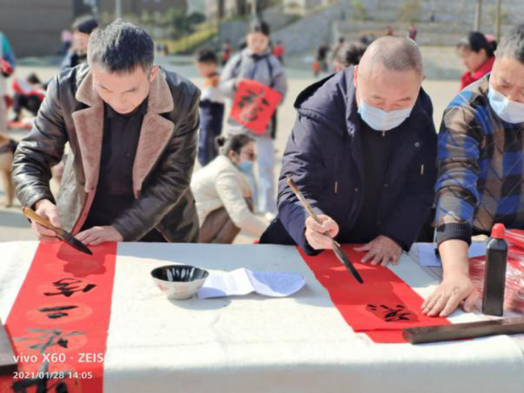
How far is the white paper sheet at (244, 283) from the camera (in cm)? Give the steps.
Endpoints: (202, 284), (305, 282)
Real size ≈ 28.0 cm
Apparent size = √((305 − 202)² + (284 − 282)²) = 103 px
Focal length ≈ 680 px
Depth = focal length × real size / apparent size = 680 × 28.0 / 103 = 184.9 cm
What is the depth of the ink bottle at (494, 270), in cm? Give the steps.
Endpoints: (499, 223), (492, 316)
Real size ≈ 23.5 cm
Apparent size = √((499 − 492)² + (316 − 223)²) = 93 px
Depth = focal length × real size / apparent size = 680 × 23.5 / 93 = 171.8 cm
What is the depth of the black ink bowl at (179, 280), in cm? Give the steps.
Endpoints: (150, 273), (208, 273)
Real size ≈ 15.1 cm
Apparent size = 208 − 150 = 58 px
Depth = focal length × real size / apparent size = 680 × 15.1 / 58 = 177.0 cm
